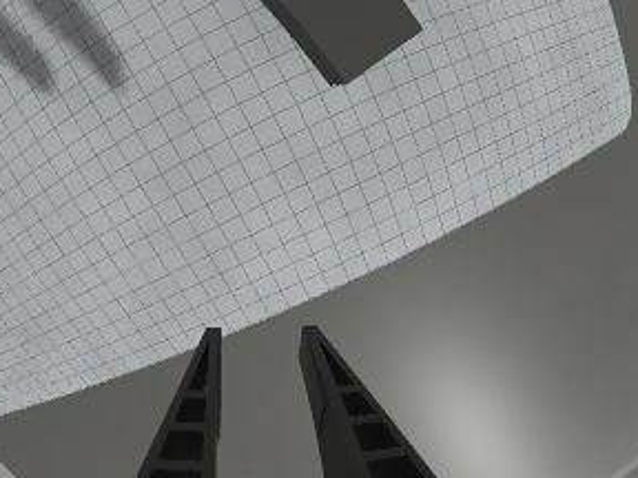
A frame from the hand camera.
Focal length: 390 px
Operator: What's the range from the camera to the surface at (322,277)? Use cm.
Robot: Approx. 16.0 cm
Operator: The surface at (297,319) — depth? Use cm.
Robot: Approx. 16.6 cm
Operator: Which is the more faraway one, the surface at (209,34) or the surface at (444,91)?
Robot: The surface at (444,91)
Operator: Which object, the surface at (486,414) or the surface at (399,7), has more distance to the camera?
Robot: The surface at (486,414)
Operator: What's the z-distance of the surface at (52,204) from the camera? Use cm.
Robot: Approx. 12.5 cm
